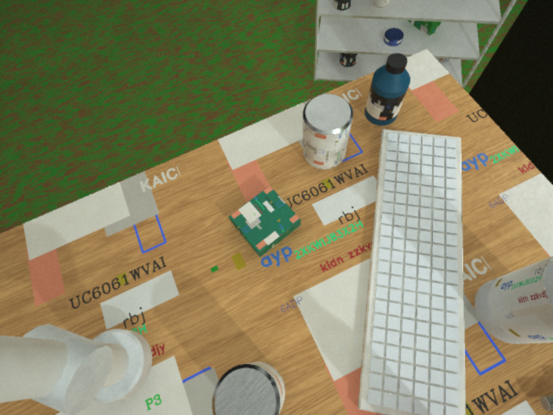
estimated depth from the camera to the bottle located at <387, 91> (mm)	540
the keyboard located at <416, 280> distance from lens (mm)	494
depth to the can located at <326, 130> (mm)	492
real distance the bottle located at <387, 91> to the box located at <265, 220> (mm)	280
